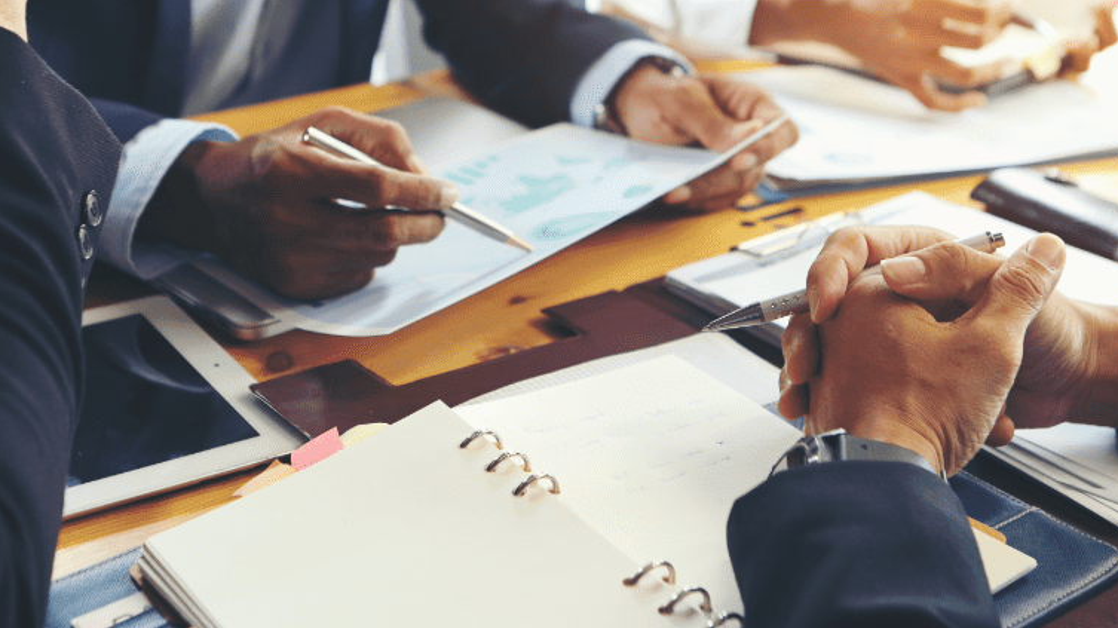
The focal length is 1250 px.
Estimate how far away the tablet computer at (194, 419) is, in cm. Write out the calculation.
Edge pixels: (73, 441), (298, 442)
Real size ≈ 14.3 cm
Size in pixels = sqrt((298 - 73)^2 + (442 - 441)^2) = 225 px
Distance = focal length * real size / size in pixels = 1250 * 14.3 / 225 = 79.4 cm
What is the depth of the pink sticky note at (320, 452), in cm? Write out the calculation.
Edge pixels: (290, 465), (340, 437)
Real size ≈ 3.4 cm
Size in pixels = sqrt((340 - 290)^2 + (465 - 437)^2) = 57 px
Distance = focal length * real size / size in pixels = 1250 * 3.4 / 57 = 74.6 cm
